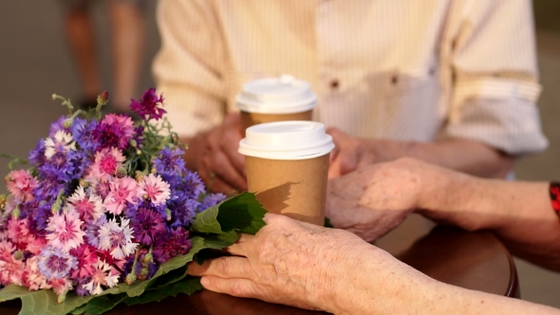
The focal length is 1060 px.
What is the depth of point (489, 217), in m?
1.18
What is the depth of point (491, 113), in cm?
146.5
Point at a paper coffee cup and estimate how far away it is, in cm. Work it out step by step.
Location: (289, 167)
Opposite edges: (270, 122), (313, 223)
Size in the image = sqrt((313 - 270)^2 + (223 - 122)^2) = 110 px
Real size ≈ 10.6 cm
Depth = focal length * real size / size in the image = 1060 * 10.6 / 110 = 102.1 cm
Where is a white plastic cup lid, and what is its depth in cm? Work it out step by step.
Location: (287, 140)
Opposite edges: (239, 141), (331, 139)
Size in the image = sqrt((331 - 239)^2 + (141 - 139)^2) = 92 px
Real size ≈ 8.8 cm
Depth = focal length * real size / size in the image = 1060 * 8.8 / 92 = 101.4 cm
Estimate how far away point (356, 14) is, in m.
1.50
